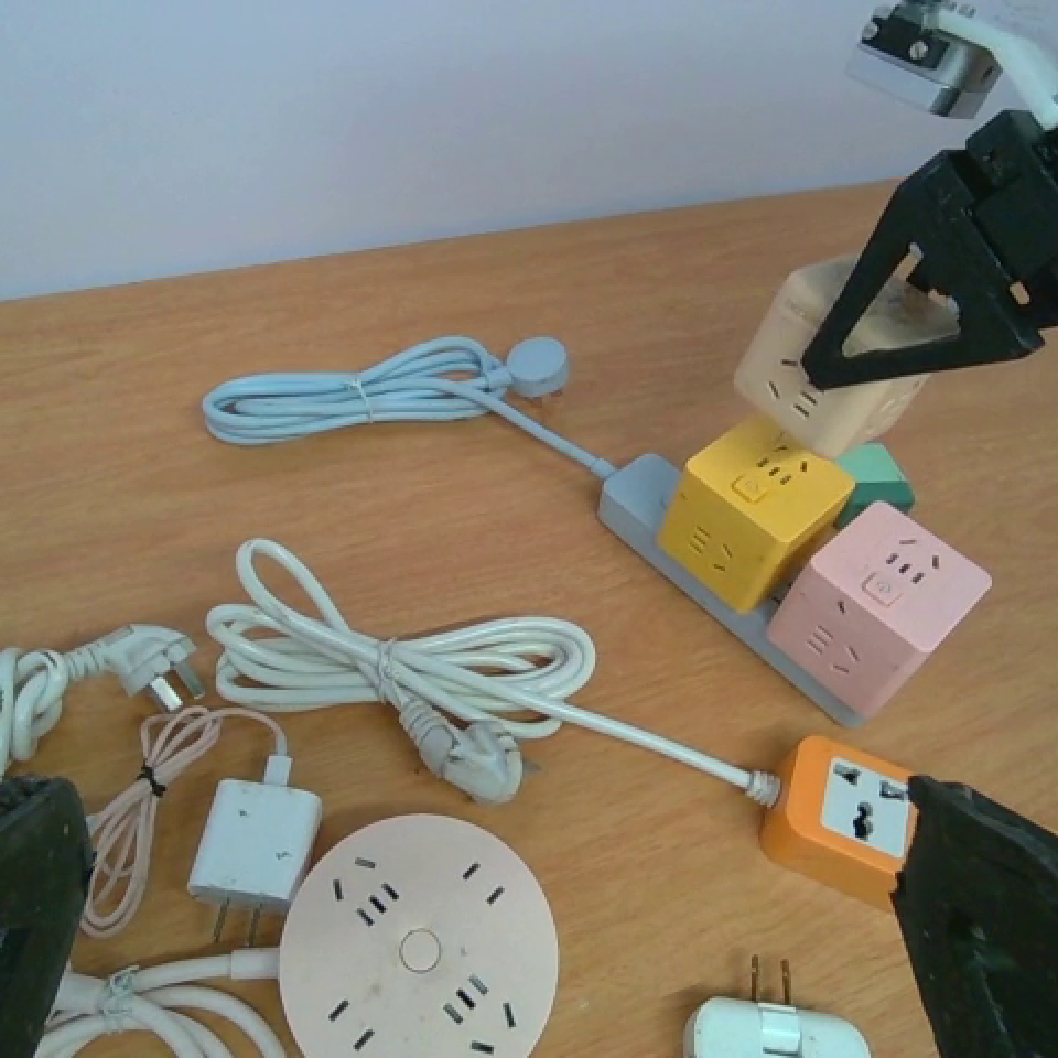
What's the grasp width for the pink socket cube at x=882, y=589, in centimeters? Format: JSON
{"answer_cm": 7.8}
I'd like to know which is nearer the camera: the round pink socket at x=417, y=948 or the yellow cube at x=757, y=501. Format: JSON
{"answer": "round pink socket"}
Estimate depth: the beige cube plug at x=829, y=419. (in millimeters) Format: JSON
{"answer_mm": 336}
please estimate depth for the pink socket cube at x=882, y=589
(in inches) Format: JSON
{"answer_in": 13.9}
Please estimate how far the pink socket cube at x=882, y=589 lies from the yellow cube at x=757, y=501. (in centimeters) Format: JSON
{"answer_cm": 6.3}
